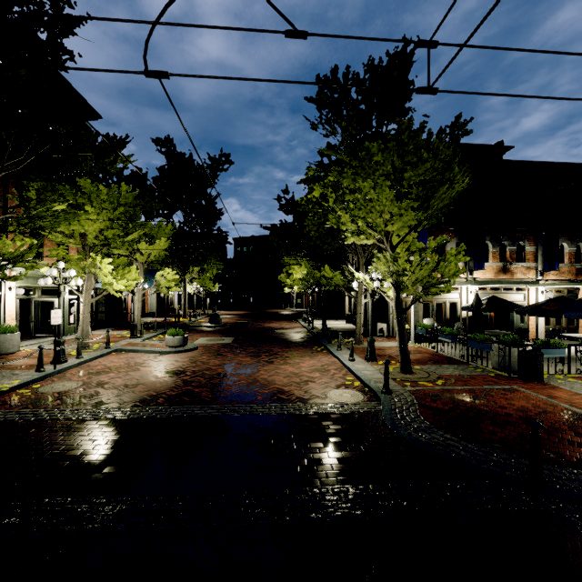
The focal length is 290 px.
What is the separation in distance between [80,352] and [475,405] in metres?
13.4

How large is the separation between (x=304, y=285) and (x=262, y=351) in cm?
689

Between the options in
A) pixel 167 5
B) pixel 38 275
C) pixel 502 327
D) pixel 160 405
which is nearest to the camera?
pixel 167 5

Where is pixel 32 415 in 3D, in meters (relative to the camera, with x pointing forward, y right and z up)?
(6.44, -5.73, -2.75)

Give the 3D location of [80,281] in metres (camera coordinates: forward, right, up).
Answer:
(10.65, -7.70, 0.35)

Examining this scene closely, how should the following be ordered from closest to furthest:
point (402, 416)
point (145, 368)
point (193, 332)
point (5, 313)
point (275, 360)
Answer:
point (402, 416) < point (145, 368) < point (275, 360) < point (5, 313) < point (193, 332)

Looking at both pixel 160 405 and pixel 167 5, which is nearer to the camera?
pixel 167 5

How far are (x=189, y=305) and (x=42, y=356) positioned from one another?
51.9m

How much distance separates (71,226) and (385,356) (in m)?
14.1

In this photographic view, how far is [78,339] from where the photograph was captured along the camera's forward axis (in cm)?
1139

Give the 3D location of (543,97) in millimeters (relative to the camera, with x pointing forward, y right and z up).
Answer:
(3461, 3001, 2298)

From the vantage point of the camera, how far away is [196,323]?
2500cm

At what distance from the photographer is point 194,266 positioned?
28.0m

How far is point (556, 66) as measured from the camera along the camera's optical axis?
7931cm

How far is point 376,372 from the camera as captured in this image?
9641mm

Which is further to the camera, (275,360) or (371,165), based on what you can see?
(275,360)

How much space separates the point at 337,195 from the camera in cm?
941

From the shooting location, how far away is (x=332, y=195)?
945 centimetres

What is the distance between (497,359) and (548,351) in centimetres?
135

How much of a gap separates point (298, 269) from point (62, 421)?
22419 millimetres

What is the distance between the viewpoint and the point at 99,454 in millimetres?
4902

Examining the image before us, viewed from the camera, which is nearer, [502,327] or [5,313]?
[5,313]

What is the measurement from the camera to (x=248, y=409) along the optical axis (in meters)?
6.82
